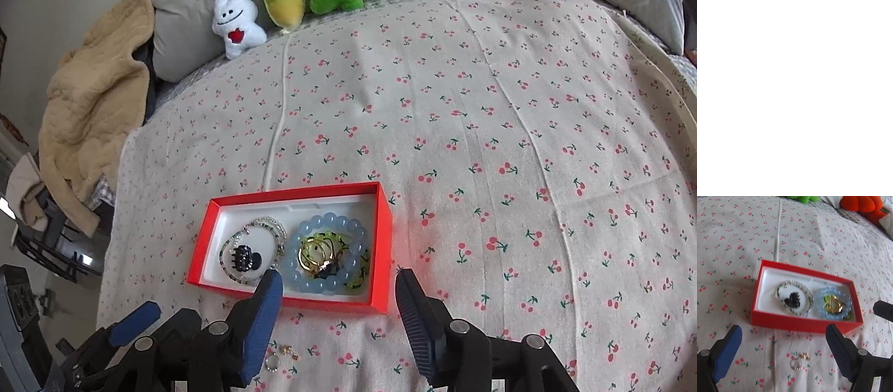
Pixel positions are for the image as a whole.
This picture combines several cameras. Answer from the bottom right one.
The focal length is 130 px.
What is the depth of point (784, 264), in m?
0.21
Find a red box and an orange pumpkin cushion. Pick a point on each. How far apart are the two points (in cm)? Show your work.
Red box: pixel (802, 325), depth ~ 18.5 cm
Orange pumpkin cushion: pixel (860, 203), depth ~ 56.8 cm
Gap in the image plane ~ 73.7 cm
Depth gap = 56.8 - 18.5 = 38.3 cm
Distance = sqrt(gap in the image plane**2 + depth gap**2) = sqrt(73.7**2 + 38.3**2) = 83.1 cm
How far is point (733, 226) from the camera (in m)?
0.32
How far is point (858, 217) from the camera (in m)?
0.61
